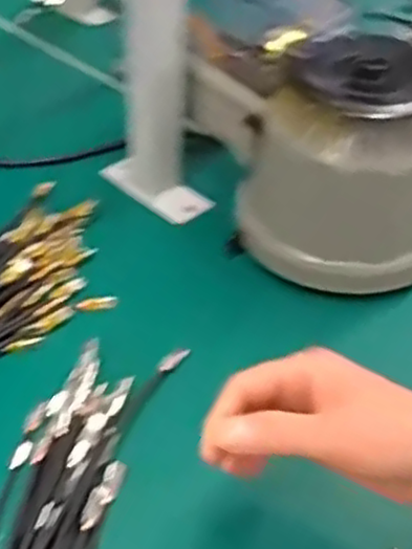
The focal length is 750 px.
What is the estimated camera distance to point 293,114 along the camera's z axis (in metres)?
0.510

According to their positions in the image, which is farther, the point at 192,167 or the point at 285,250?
the point at 192,167

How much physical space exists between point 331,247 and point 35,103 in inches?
15.76

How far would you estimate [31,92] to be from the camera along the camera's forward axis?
32.30 inches

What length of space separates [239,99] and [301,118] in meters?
0.099

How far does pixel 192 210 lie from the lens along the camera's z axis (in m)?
0.633

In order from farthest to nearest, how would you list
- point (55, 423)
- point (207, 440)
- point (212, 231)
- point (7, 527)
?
1. point (212, 231)
2. point (55, 423)
3. point (7, 527)
4. point (207, 440)

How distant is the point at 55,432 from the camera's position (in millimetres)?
449

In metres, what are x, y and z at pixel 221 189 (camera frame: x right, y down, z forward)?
(0.013, -0.073, 0.642)

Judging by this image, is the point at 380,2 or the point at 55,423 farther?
the point at 380,2

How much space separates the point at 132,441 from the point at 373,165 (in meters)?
0.250

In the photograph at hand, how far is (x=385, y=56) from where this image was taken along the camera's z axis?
523mm

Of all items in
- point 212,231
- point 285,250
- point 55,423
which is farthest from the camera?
point 212,231

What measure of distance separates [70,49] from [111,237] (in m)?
0.320

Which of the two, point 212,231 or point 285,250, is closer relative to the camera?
point 285,250

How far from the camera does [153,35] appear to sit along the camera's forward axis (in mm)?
554

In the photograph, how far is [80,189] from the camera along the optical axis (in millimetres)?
639

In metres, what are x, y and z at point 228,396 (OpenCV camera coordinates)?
(0.011, 0.059, 0.365)

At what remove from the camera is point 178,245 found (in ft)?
2.058

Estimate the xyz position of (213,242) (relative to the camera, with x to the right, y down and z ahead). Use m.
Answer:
(0.006, -0.027, 0.627)

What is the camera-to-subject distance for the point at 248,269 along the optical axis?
2.045ft

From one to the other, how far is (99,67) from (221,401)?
54.5cm

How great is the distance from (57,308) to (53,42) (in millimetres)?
429
